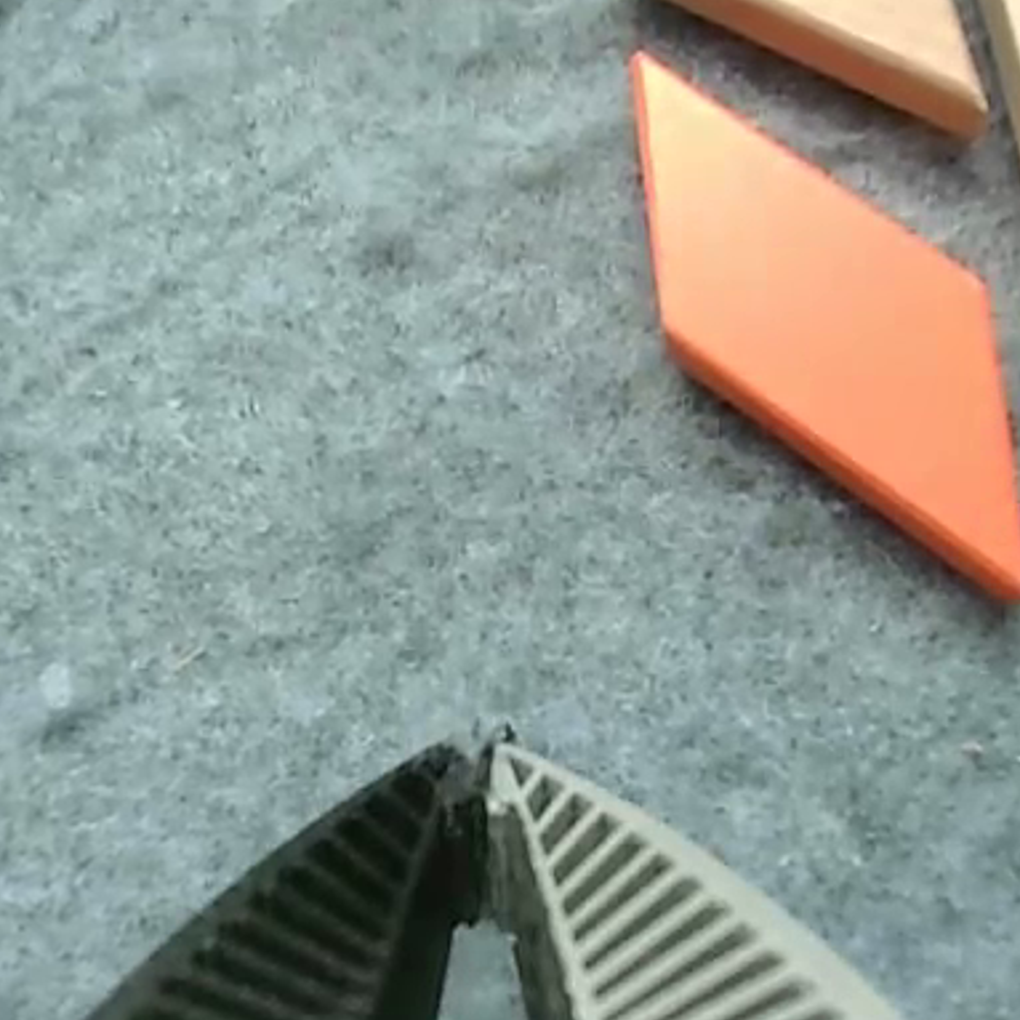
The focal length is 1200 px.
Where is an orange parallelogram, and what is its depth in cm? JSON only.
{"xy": [837, 320], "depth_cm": 13.0}
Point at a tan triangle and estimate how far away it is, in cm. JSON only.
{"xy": [821, 17], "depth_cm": 13.4}
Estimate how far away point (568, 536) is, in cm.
14.2
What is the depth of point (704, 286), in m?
0.133
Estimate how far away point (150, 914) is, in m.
0.146
